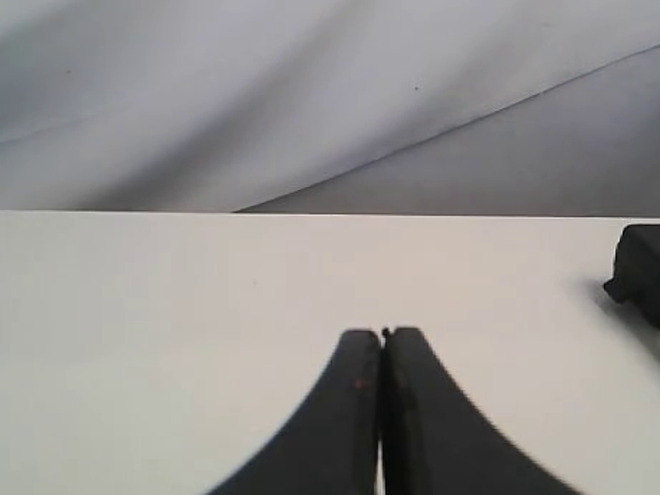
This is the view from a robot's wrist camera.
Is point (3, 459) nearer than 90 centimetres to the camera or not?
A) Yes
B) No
A

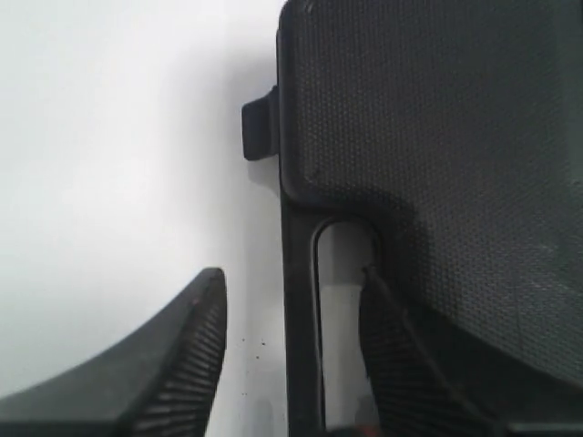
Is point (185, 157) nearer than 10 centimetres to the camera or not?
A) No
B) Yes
A

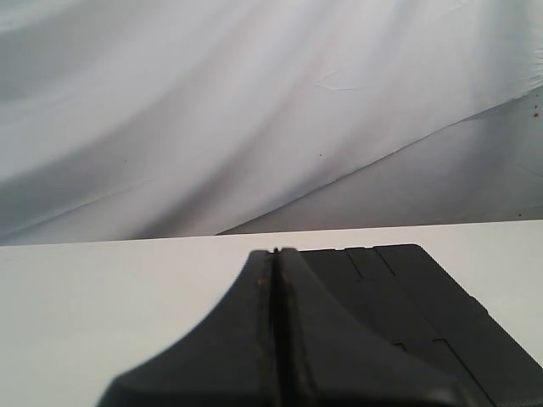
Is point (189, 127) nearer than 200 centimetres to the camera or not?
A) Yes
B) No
A

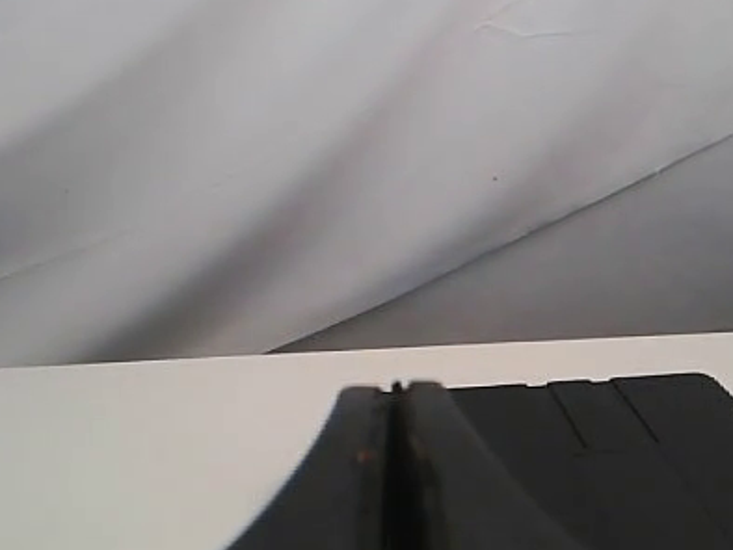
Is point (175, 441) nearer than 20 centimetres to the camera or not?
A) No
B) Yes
A

